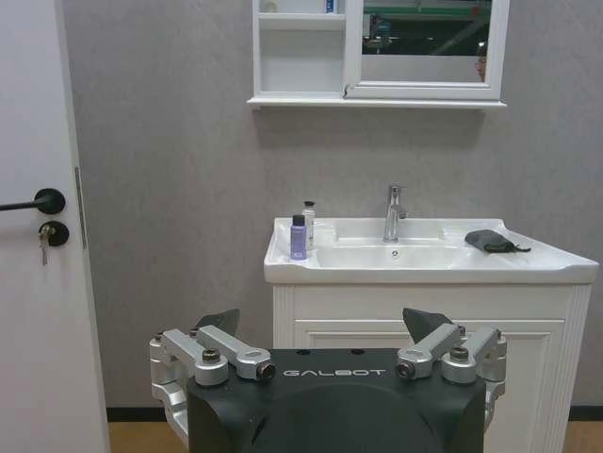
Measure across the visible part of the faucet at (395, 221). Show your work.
Actual size ~ 18.9 cm
Edges: (393, 242), (400, 185)
Size in the image = sqrt((400 - 393)**2 + (242 - 185)**2) = 57 px
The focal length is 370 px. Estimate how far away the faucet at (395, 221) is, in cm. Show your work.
Depth = focal length * actual size / size in the image = 370 * 18.9 / 57 = 122.7 cm
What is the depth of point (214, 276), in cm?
134.3
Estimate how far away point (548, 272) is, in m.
0.866
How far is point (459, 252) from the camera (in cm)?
119.6
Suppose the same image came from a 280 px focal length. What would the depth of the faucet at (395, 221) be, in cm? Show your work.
Depth = focal length * actual size / size in the image = 280 * 18.9 / 57 = 92.8 cm
